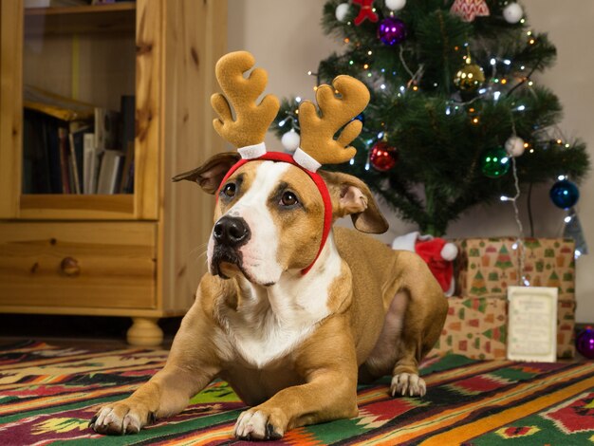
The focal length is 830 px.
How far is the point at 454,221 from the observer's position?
3.45m

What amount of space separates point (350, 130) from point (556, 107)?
159cm

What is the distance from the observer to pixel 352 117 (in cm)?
164

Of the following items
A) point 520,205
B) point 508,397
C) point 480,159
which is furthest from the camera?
point 520,205

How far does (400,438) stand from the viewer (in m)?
1.38

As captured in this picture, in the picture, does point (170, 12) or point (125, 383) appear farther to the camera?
point (170, 12)

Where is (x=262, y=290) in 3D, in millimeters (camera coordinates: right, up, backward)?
(-66, -129, -1570)

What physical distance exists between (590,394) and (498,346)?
2.98ft

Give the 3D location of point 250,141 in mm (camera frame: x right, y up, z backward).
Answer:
(-89, 157, -1599)

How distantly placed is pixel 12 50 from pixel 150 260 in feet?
3.24

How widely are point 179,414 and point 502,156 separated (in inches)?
66.3

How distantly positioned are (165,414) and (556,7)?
106 inches

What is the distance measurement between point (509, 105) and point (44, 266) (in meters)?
1.79

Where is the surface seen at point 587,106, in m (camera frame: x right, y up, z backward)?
(1.21, 0.48, -3.44)

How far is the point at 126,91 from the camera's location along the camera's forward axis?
10.2 ft

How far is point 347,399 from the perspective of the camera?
1.52 meters

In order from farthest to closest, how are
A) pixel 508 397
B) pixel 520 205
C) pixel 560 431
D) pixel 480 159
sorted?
pixel 520 205 → pixel 480 159 → pixel 508 397 → pixel 560 431

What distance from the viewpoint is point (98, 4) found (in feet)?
10.5

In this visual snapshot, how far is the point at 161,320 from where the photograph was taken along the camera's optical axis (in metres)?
3.58

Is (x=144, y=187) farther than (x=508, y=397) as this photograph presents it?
Yes

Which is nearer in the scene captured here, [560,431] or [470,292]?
[560,431]

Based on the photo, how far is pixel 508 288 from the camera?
287cm

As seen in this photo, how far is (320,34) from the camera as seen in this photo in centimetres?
372
